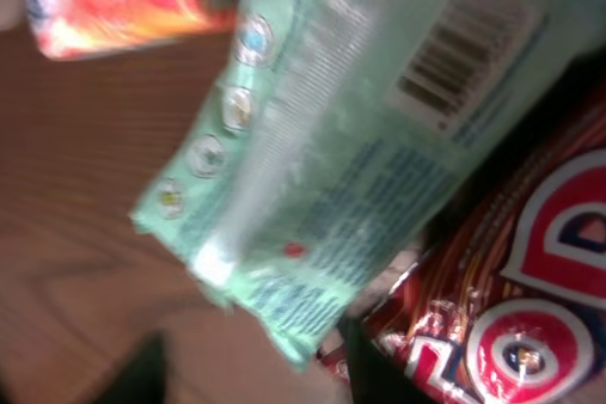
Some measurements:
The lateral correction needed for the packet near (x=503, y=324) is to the right.
